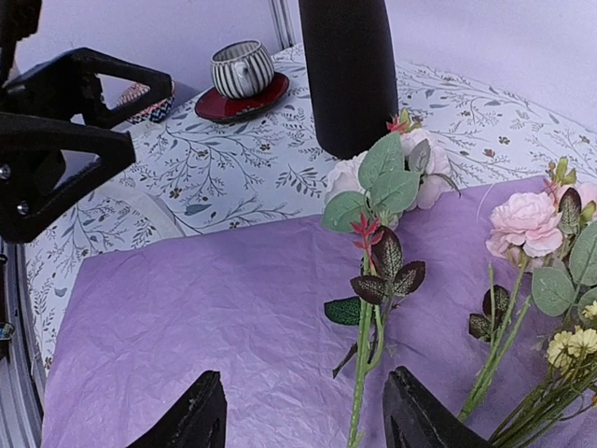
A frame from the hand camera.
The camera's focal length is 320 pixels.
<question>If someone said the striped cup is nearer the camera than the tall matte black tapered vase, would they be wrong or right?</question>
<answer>Wrong</answer>
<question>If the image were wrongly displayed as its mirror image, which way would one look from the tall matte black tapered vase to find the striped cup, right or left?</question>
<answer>Right</answer>
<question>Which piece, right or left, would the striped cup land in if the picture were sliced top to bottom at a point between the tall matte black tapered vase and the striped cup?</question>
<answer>Left</answer>
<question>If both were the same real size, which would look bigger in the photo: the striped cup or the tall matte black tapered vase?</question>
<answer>The tall matte black tapered vase</answer>
